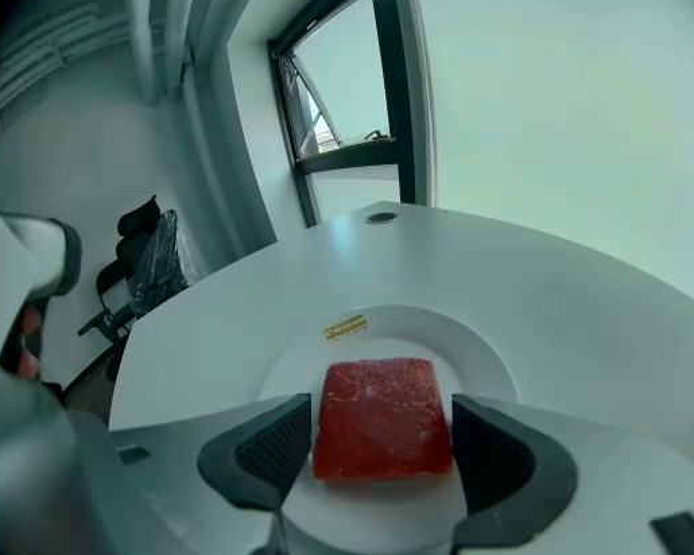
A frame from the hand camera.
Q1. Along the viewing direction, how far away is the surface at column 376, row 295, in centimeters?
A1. roughly 19.4 cm

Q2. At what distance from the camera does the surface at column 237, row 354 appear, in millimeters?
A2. roughly 165 mm

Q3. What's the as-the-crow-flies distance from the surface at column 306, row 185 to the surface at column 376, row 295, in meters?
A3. roughly 1.424 m

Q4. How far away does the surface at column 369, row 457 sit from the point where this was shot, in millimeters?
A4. roughly 65 mm

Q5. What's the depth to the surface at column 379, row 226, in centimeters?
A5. roughly 35.2 cm

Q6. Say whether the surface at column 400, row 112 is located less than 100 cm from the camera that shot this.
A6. yes

